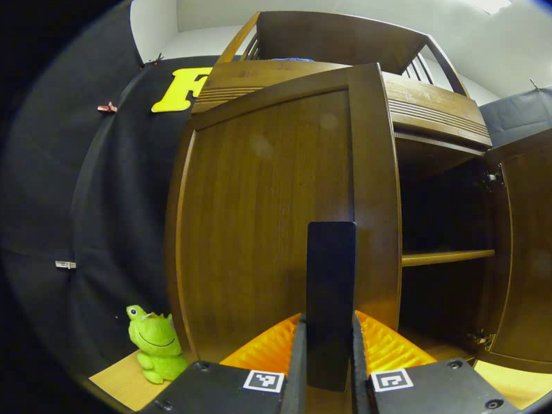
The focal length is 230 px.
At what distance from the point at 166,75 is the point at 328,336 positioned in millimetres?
1290

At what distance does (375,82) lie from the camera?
0.167m

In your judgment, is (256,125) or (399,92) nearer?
(256,125)

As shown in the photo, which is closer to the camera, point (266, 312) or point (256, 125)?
point (266, 312)

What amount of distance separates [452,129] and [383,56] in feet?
2.007

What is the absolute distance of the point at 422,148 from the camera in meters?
0.339

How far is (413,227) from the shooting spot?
594mm

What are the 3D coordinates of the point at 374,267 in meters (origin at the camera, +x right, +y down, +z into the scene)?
(0.072, 0.052, 0.149)

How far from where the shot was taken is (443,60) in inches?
15.71

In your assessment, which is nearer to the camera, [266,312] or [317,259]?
[317,259]

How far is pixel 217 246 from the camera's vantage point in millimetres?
241

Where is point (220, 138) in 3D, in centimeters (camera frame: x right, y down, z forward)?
(-7.5, -9.8, 26.9)

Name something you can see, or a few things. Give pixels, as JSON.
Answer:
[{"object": "green frog toy", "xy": [154, 343]}]

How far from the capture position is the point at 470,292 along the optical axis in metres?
0.324

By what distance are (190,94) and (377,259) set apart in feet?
3.428

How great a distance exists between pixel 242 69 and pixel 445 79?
2.169 meters

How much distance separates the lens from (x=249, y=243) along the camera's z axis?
218 millimetres

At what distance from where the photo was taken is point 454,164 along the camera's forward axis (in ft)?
1.276
